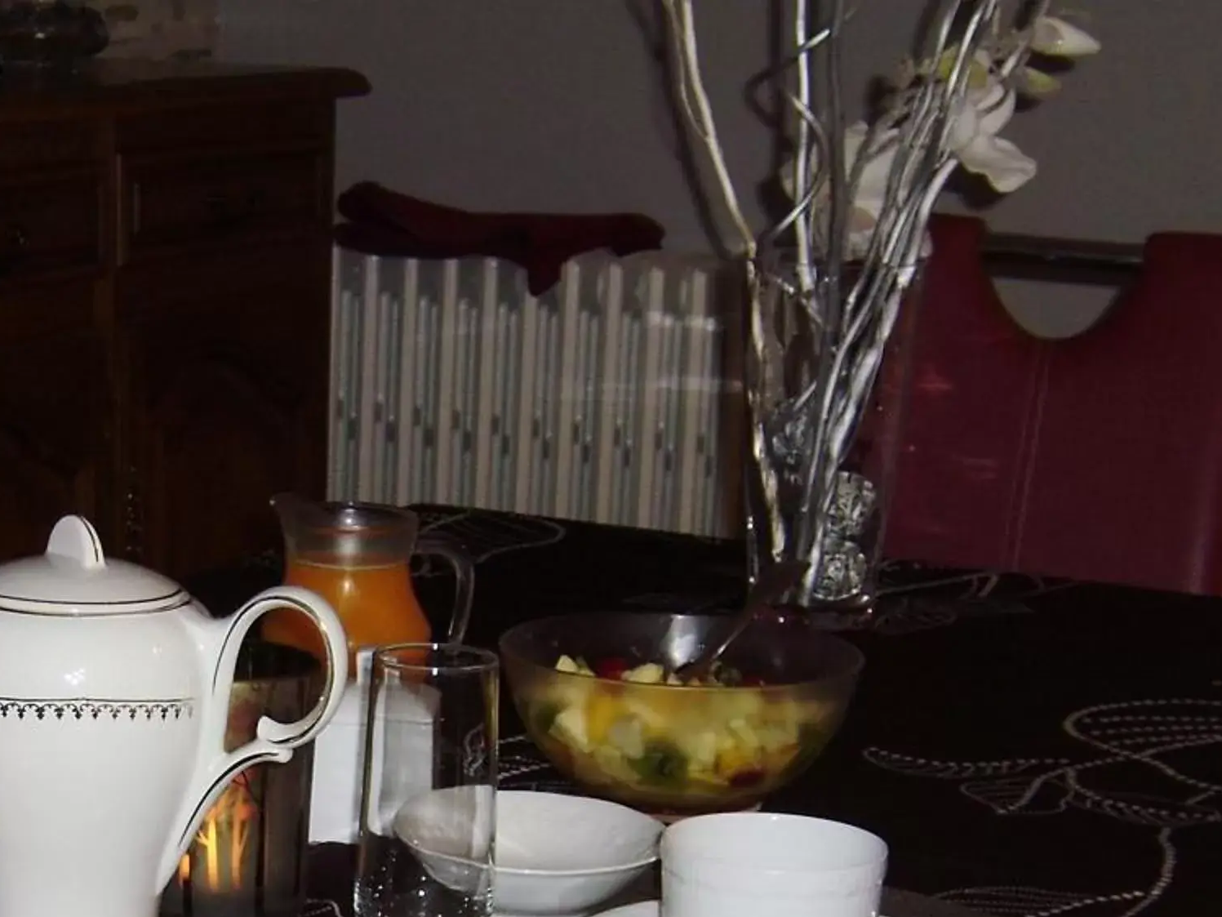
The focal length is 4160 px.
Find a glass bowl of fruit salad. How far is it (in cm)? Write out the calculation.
Location: (677, 704)
Edge pixels: (510, 694), (846, 714)
Span in the image = √((846 − 510)² + (714 − 694)²) = 337 px
Real span ≈ 17.9 cm
Depth = focal length × real span ÷ span in the image = 4160 × 17.9 ÷ 337 = 221.0 cm
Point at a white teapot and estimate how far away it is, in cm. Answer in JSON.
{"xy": [74, 738], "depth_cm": 186.8}
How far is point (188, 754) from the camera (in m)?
1.897
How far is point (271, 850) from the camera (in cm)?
204.1
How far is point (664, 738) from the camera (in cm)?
219.8
